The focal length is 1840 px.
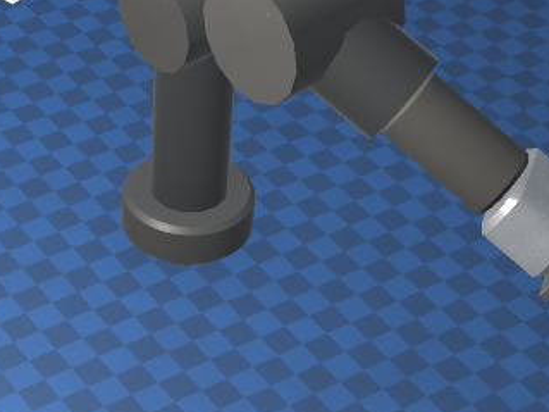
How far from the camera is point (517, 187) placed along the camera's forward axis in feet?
3.184

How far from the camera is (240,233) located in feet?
4.356

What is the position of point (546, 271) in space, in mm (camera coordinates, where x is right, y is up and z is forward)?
(142, -34, 969)

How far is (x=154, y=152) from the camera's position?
1.306 metres

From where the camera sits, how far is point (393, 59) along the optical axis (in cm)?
96.4

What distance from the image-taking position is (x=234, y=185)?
134.4 centimetres

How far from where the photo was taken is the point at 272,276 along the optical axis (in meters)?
1.323

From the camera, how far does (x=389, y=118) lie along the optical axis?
0.968 m

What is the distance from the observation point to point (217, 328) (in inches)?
50.32

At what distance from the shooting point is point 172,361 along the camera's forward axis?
4.103 ft
